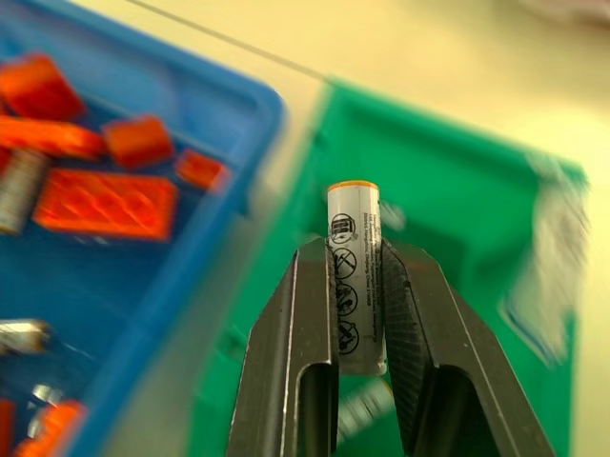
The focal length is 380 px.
Question: Does the battery at (353, 276) appear deeper in the image than the spot at pixel (23, 79)?
Answer: No

Question: Using depth, how far is the spot at pixel (100, 256) from the battery at (353, 276)?
Answer: 5.8in

Question: Which one is farther, camera-wise: the spot at pixel (201, 60) or the spot at pixel (330, 280)?
Answer: The spot at pixel (201, 60)

Question: What's the camera depth reading for the spot at pixel (269, 131)?
Answer: 6.7in

Question: Which one is farther, camera-wise: the spot at pixel (44, 412) or the spot at pixel (434, 289)?
Answer: The spot at pixel (44, 412)

